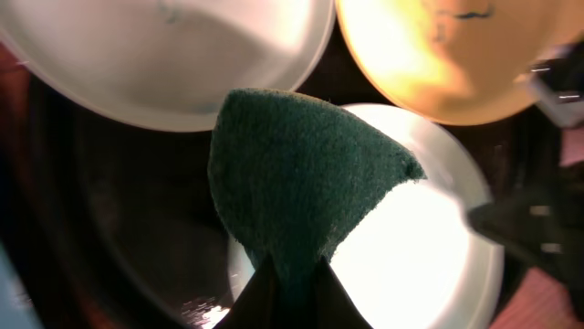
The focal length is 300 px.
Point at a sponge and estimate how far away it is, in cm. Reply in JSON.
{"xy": [307, 167], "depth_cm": 8.5}
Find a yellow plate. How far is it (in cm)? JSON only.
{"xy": [444, 53], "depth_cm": 22.1}
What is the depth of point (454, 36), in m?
0.222
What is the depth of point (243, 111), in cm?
9.3
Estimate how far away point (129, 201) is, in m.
0.178
